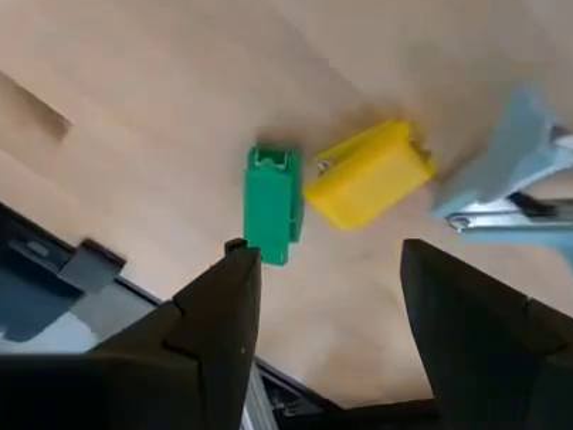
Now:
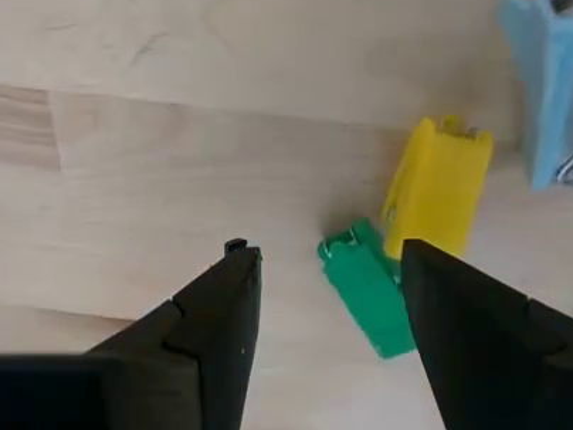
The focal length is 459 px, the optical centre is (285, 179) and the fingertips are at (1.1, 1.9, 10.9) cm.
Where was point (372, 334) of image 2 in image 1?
[255, 243]
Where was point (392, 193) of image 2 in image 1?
[334, 151]
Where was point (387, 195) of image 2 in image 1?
[328, 149]
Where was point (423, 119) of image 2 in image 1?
[402, 121]
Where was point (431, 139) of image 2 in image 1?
[399, 145]
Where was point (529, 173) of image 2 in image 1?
[436, 204]
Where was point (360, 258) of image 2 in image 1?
[280, 180]
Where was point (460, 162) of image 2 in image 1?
[404, 172]
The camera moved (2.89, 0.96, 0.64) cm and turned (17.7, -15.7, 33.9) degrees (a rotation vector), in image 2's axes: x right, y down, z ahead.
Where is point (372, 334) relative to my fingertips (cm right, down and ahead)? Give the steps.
In image 1: (255, 243)
Lens distortion: small
Corrected for the turn = (255, 243) rotated by (-17.7, 15.7, -33.9) degrees = (471, 363)
Parallax in x = 471 − 372 = 99 px
Pixels from centre = 471 − 285 = 186 px
Depth = (focal length × move right − pixels from centre × move ahead) ÷ parallax = (459 × 2.89 − 186 × 0.64) ÷ 99 = (1326.51 − 119.04) ÷ 99 = 1207.47 ÷ 99 = 12.2 cm
Right of the camera = (x − centre x) × depth ÷ focal length = (372 − 285) × 12.2 ÷ 459 = 2.3 cm
Down from the camera = (y − centre y) × depth ÷ focal length = (334 − 179) × 12.2 ÷ 459 = 4.1 cm
Offset = (right, down, depth) − fingertips = (2.3, 4.1, 12.2) − (1.1, 1.9, 10.9) = (1.2, 2.2, 1.3) cm
Would the fingertips close on that exact spot? no
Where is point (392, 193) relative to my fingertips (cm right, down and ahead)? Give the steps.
In image 1: (334, 151)
Lens distortion: small
Corrected for the turn = (334, 151) rotated by (-17.7, 15.7, -33.9) degrees = (480, 226)
Parallax in x = 480 − 392 = 88 px
Pixels from centre = 480 − 285 = 195 px
Depth = (focal length × move right − pixels from centre × move ahead) ÷ parallax = (459 × 2.89 − 195 × 0.64) ÷ 88 = (1326.51 − 124.8) ÷ 88 = 1201.71 ÷ 88 = 13.7 cm
Right of the camera = (x − centre x) × depth ÷ focal length = (392 − 285) × 13.7 ÷ 459 = 3.2 cm
Down from the camera = (y − centre y) × depth ÷ focal length = (193 − 179) × 13.7 ÷ 459 = 0.4 cm
Offset = (right, down, depth) − fingertips = (3.2, 0.4, 13.7) − (1.1, 1.9, 10.9) = (2.1, -1.5, 2.8) cm
Would the fingertips close on that exact spot? no
